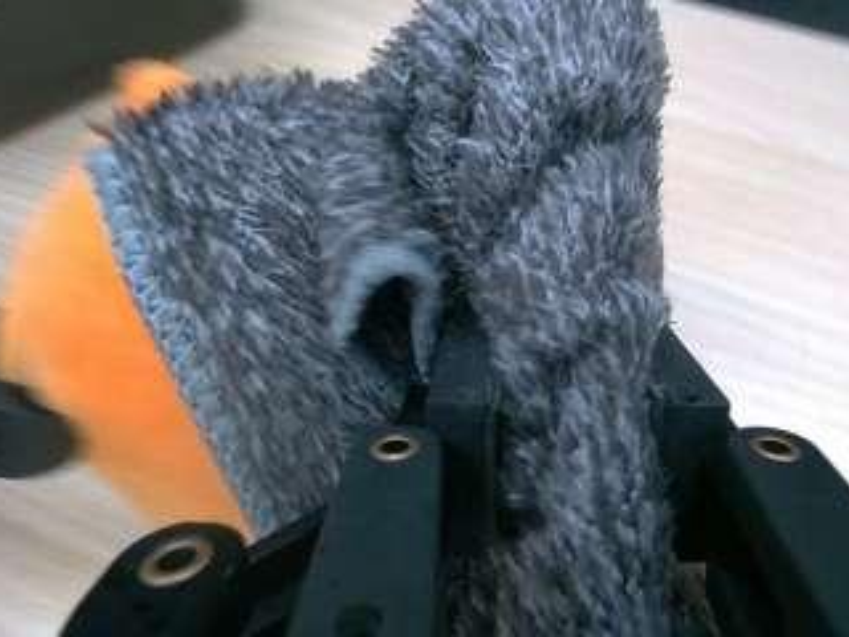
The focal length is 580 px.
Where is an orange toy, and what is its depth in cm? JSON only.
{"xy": [67, 346], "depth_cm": 12.4}
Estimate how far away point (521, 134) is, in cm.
8.4
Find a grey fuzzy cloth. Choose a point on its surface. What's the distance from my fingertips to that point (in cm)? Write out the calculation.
Where the fingertips would meet: at (548, 351), depth: about 11.2 cm
Grey fuzzy cloth: at (322, 205), depth: about 9.1 cm
Ahead = object depth - fingertip depth = 9.1 - 11.2 = -2.1 cm
Right of the fingertips: about -3.7 cm
Down from the fingertips: about -2.4 cm
Straight-line distance = sqrt(ahead^2 + right^2 + down^2) = sqrt((-2.1)^2 + (-3.7)^2 + (-2.4)^2) = 4.9 cm
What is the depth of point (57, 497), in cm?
18.7
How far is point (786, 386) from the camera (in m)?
0.224
